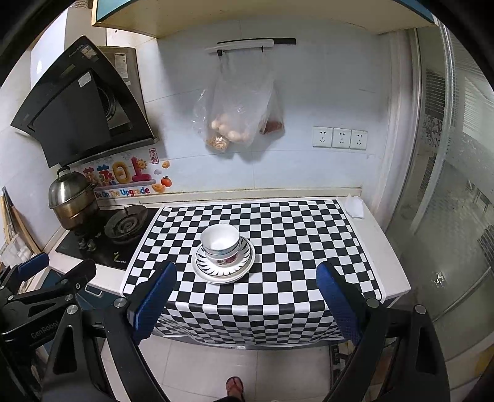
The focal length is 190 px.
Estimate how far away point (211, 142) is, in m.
0.714
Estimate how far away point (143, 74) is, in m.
0.560
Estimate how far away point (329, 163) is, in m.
0.773
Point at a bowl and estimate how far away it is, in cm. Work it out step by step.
Position in the image: (220, 239)
Edges: (200, 241), (239, 241)
Size in the image = 239 - 200 = 39 px
Physical size ≈ 11.0 cm
Depth = focal length * physical size / size in the image = 190 * 11.0 / 39 = 53.6 cm
